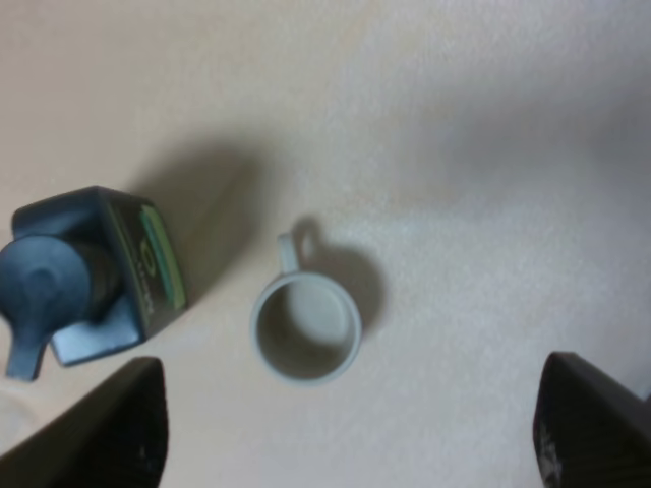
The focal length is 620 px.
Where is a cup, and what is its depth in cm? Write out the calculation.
Pixel: (306, 320)
Edge pixels: (266, 288), (346, 368)
Span in pixels = √((346 - 266)² + (368 - 288)²) = 113 px
Real span ≈ 5.6 cm
Distance = focal length · real span / span in pixels = 620 · 5.6 / 113 = 30.7 cm
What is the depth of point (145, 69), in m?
0.324
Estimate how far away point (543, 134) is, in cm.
33.8
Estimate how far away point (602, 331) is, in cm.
34.4
